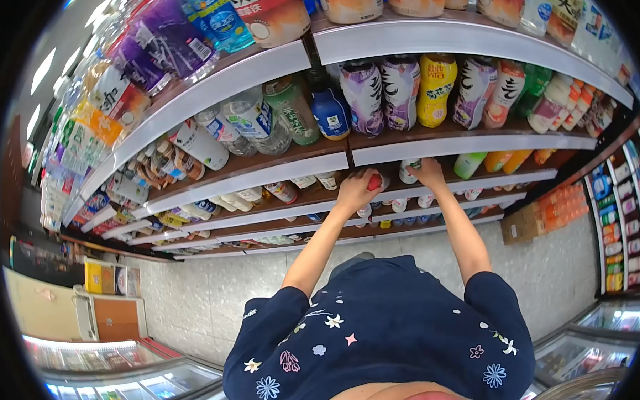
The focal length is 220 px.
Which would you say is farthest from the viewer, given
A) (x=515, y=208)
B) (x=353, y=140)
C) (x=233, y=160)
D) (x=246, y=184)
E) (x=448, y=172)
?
(x=515, y=208)

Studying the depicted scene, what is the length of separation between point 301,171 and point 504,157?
2.157 ft

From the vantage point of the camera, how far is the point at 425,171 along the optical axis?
1.686 ft

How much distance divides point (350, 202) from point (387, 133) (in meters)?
0.178

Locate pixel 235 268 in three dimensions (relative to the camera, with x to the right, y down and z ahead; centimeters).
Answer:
(-79.4, 62.1, 185.1)

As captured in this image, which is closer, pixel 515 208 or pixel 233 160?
pixel 233 160

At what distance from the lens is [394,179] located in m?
0.695

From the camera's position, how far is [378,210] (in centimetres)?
102.1

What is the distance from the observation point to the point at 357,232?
133.5 cm

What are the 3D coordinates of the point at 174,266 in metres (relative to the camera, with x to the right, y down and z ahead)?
(-1.856, 0.799, 2.205)

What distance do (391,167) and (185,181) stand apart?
26.28 inches

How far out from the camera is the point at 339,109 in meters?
0.370

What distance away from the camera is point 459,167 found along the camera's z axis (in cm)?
60.0

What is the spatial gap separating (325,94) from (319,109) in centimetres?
3.4

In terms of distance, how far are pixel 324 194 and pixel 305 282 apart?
44.0 cm

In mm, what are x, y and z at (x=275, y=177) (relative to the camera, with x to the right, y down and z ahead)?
(-125, -63, 601)

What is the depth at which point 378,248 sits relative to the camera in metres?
1.490

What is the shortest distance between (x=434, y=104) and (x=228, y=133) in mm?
409

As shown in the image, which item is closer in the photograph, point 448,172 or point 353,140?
point 353,140

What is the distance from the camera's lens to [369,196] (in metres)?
0.542

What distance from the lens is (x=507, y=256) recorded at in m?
1.153

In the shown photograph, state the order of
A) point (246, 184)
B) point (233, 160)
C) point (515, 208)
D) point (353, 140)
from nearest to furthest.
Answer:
point (353, 140) < point (233, 160) < point (246, 184) < point (515, 208)
